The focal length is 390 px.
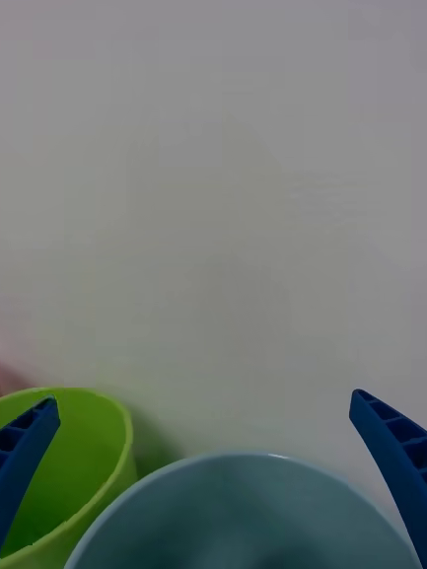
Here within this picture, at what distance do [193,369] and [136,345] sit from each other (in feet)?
0.17

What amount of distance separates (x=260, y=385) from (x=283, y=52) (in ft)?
0.63

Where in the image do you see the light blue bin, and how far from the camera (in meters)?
(236,531), 0.240 meters

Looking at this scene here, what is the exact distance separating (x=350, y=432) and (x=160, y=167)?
20.3cm

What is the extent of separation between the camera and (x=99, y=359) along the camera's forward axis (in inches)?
12.97

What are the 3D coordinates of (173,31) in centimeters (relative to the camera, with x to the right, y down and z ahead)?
(-2.2, -13.8, 21.3)

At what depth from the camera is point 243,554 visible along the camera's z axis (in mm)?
242

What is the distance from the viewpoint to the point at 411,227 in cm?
18.9

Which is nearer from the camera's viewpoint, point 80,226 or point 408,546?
point 408,546

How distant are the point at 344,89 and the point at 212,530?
0.26m

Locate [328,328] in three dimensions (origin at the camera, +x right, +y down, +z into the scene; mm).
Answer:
(66, 26, 224)

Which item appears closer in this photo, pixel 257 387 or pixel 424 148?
pixel 424 148

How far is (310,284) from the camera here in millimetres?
221

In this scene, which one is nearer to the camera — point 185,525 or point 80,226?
point 185,525

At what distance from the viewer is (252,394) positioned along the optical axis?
0.26 metres

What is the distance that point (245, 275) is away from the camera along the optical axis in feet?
0.78

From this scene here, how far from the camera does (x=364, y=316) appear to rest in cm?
21.3

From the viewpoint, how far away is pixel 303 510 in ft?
0.73
